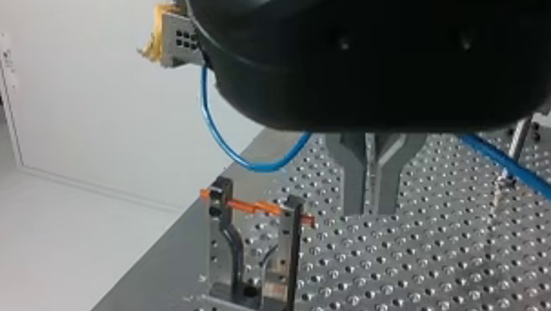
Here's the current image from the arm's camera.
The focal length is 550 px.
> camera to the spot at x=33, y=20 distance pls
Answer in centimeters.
147.5 cm, roughly.
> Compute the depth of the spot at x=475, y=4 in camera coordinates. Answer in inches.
Approximately 2.9 in.
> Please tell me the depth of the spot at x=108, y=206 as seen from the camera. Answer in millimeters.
It's about 1646 mm away.
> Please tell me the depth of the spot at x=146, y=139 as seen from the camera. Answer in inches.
60.4 in, roughly.
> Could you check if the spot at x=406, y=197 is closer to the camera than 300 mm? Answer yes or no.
No.
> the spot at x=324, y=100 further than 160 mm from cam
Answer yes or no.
No.
